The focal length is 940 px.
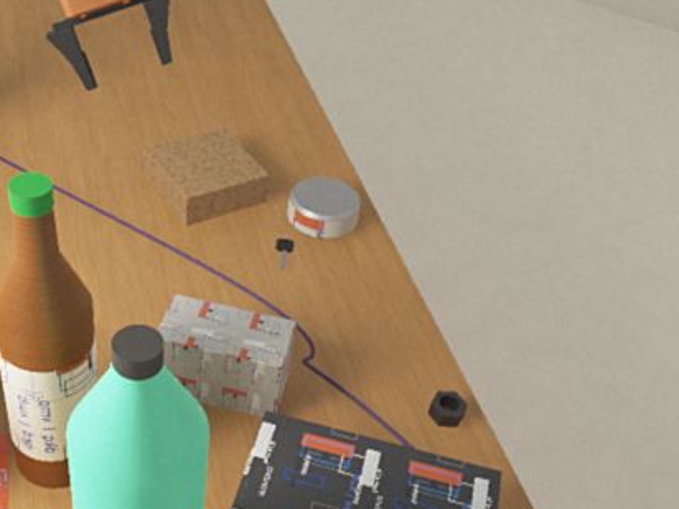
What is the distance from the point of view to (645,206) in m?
2.390

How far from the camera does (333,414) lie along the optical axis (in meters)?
0.916

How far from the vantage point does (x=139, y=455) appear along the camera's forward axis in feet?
1.782

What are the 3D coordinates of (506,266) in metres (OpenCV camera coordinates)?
(0.373, 0.027, 2.138)

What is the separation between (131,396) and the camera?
535 mm

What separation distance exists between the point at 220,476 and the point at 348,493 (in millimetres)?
134

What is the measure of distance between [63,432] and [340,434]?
9.27 inches

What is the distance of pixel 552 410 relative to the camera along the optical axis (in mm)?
1818

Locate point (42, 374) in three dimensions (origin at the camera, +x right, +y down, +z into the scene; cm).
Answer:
(-22.9, 9.2, 71.2)

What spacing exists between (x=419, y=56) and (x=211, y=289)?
1.951m

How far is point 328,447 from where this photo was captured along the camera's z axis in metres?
0.806

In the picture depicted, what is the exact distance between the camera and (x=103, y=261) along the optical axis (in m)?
1.040

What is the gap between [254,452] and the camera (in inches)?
31.14

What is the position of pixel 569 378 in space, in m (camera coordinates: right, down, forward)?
(0.455, 0.246, 1.892)

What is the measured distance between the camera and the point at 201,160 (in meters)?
1.139
